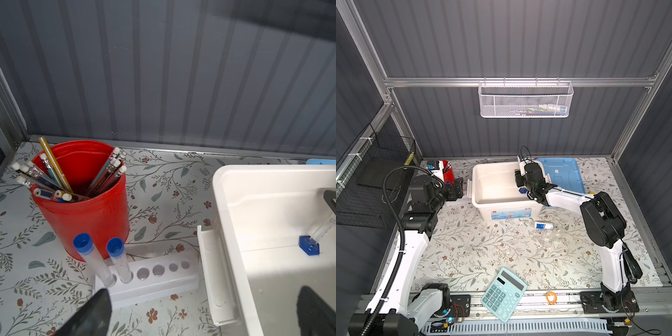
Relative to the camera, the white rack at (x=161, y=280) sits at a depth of 31cm.
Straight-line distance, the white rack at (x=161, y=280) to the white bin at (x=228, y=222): 14cm.
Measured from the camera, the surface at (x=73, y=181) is 36cm away.
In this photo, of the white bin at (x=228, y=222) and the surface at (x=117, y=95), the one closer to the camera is the white bin at (x=228, y=222).
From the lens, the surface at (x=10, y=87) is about 50cm away.
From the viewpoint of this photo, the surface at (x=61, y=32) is 42cm away.
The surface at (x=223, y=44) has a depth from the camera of 42cm.
